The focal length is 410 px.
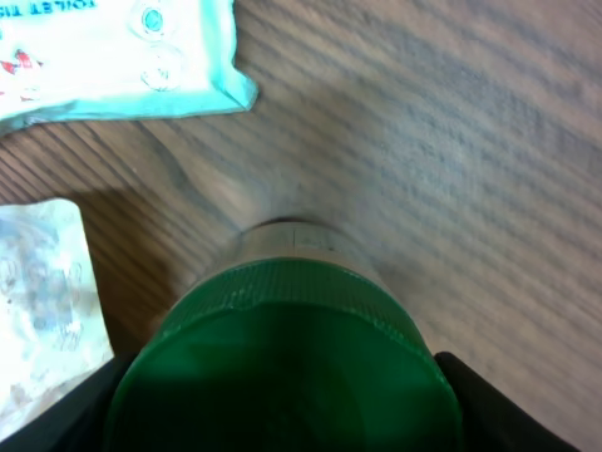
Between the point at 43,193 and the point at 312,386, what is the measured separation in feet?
0.452

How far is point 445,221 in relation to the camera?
0.487 ft

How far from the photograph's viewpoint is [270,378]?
0.227 feet

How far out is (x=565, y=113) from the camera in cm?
14.1

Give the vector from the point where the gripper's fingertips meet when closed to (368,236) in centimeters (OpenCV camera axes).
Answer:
(2.6, -3.1, 5.6)

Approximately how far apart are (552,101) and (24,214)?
0.170 metres

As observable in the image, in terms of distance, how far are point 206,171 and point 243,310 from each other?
9.3cm

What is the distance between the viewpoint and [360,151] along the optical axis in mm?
146

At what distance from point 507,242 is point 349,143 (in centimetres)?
6.8

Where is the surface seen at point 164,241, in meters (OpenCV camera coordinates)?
(-0.052, 0.006, 0.155)

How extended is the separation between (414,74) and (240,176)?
71mm

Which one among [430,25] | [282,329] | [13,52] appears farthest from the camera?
[430,25]

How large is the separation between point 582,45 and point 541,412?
135 mm

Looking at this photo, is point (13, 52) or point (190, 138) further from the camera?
point (190, 138)

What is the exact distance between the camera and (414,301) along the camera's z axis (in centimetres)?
15.3

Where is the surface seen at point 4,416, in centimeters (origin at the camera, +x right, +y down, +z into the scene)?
(-7.9, 5.1, 10.7)

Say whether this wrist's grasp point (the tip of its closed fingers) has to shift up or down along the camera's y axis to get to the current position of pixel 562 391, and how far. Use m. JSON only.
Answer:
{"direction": "down", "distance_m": 0.029}

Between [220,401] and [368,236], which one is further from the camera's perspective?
[368,236]

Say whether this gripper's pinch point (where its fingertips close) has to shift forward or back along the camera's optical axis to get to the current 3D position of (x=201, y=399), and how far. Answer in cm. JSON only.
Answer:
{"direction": "back", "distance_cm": 2.5}

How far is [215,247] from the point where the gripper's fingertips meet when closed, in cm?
7.2

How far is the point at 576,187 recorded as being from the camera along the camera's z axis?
144 millimetres

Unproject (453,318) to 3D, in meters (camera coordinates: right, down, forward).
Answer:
(0.057, 0.035, 0.153)

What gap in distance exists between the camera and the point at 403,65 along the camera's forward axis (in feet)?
0.465

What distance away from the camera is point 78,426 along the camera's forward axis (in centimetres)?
6.5

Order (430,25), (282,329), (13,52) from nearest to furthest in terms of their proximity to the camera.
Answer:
1. (282,329)
2. (13,52)
3. (430,25)

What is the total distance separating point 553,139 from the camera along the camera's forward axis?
5.61 inches

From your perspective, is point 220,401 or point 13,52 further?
point 13,52
